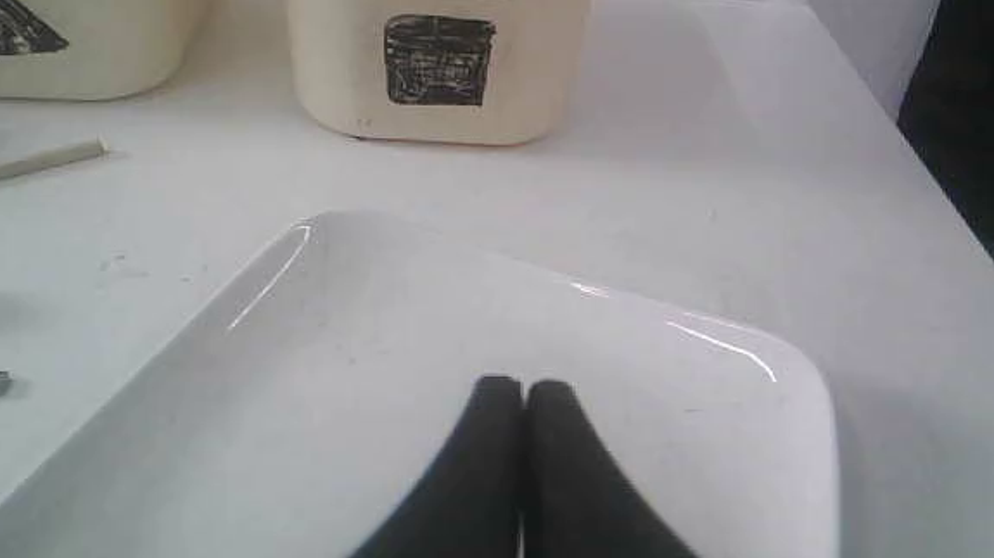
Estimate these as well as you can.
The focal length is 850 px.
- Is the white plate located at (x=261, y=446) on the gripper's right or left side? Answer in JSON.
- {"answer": "left"}
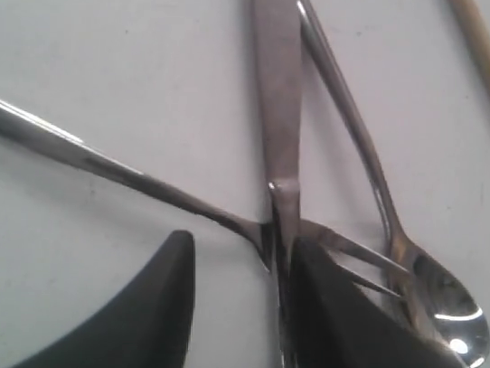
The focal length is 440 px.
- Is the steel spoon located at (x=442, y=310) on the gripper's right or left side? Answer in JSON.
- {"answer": "right"}
